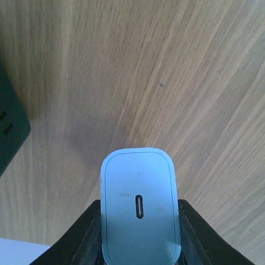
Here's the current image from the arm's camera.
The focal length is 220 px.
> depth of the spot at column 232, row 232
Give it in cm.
about 18.7 cm
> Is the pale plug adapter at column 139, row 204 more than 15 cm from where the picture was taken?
no
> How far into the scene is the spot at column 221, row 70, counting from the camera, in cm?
about 9.7 cm
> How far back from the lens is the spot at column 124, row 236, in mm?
about 74 mm
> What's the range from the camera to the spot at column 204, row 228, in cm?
about 6.5 cm
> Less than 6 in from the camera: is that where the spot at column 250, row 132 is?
yes
